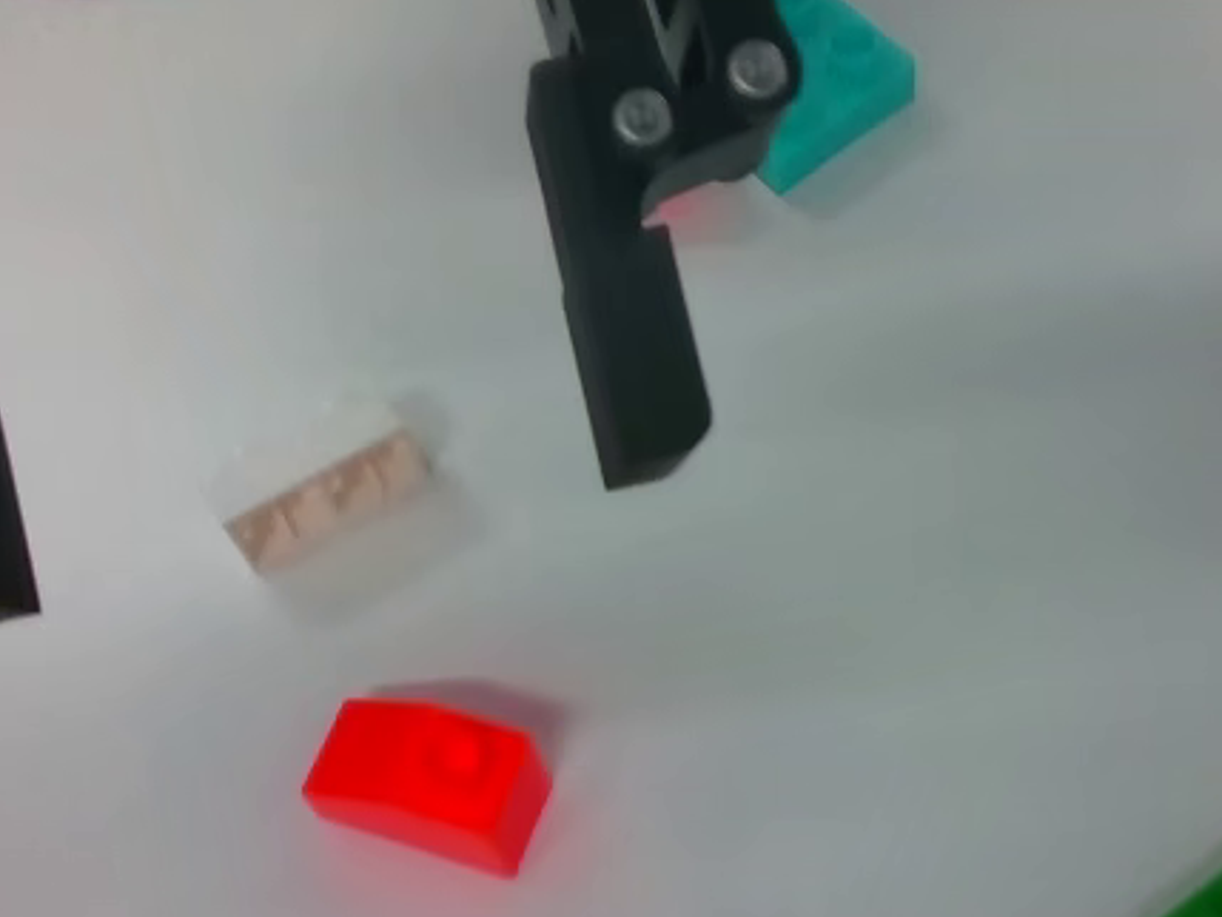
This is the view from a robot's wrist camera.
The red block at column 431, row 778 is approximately 1.9 cm in width.
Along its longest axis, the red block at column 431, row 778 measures 3.2 cm.
